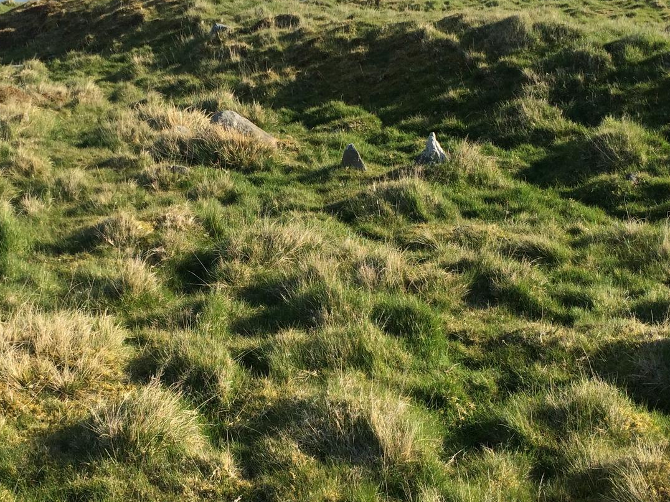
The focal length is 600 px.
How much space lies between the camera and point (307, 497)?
399 centimetres

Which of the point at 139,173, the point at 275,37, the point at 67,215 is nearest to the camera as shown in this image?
the point at 67,215

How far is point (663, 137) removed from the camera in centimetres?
1167

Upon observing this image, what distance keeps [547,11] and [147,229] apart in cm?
1559

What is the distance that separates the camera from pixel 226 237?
28.7ft

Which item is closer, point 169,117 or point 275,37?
point 169,117

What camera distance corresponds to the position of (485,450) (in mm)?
4592

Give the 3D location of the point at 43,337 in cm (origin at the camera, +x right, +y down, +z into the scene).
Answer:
(-269, 80, 533)

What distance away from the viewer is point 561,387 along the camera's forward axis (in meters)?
5.38

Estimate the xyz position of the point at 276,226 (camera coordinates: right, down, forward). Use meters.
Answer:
(-0.86, -0.35, 8.73)

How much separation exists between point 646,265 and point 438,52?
33.9ft

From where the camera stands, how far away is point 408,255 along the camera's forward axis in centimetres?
811

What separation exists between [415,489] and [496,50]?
1395cm

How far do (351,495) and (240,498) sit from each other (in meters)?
0.77

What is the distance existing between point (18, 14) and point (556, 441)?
34641 mm

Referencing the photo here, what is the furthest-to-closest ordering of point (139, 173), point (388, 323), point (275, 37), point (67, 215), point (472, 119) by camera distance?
point (275, 37), point (472, 119), point (139, 173), point (67, 215), point (388, 323)

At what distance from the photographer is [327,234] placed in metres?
8.86

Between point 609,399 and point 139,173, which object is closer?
point 609,399

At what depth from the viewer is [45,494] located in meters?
3.89

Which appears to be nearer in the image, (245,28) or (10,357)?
(10,357)

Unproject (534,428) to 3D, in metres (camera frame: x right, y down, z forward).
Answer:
(1.58, 1.42, 4.84)

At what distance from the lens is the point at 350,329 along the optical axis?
19.9 feet

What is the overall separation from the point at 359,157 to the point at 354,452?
8526 millimetres
